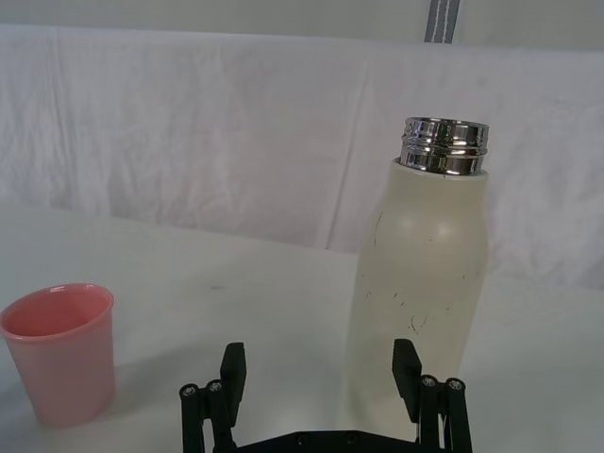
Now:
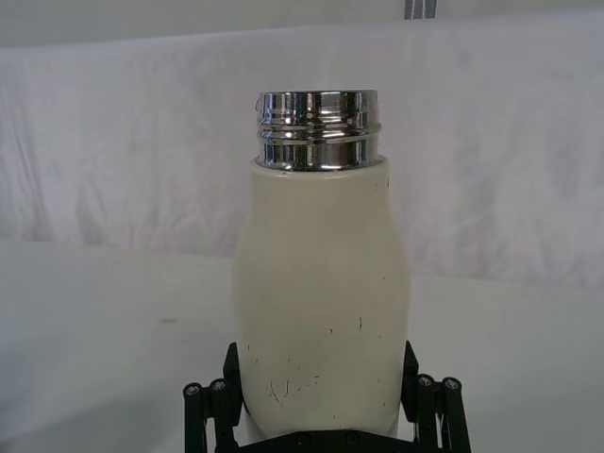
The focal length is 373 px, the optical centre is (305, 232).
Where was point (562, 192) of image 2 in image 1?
[553, 203]
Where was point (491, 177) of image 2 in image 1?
[494, 185]
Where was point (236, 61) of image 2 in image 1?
[279, 62]
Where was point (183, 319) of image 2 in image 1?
[227, 288]
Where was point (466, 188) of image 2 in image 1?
hidden
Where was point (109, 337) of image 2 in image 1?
[165, 298]
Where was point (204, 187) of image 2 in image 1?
[236, 172]
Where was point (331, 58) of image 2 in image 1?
[367, 68]
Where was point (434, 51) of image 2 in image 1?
[457, 72]
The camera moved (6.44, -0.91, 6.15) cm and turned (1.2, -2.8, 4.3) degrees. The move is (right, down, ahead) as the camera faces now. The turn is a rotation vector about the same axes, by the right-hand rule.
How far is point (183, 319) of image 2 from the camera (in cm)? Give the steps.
Match in image 1: (227, 288)
Lens distortion: small
Corrected for the turn = (227, 288) rotated by (-1.2, 2.8, -4.3) degrees = (250, 300)
Shift in x = 250 - 183 = 67 px
Pixels from centre = 250 - 305 = -55 px
Depth = (focal length × move right - pixels from centre × move ahead) / shift = (373 × 6.44 - (-55) × 6.15) / 67 = (2402.12 - (-338.25)) / 67 = 2740.37 / 67 = 40.9 cm
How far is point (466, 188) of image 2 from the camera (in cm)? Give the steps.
Match in image 1: hidden, so can't triangulate
Depth ≈ 49.2 cm
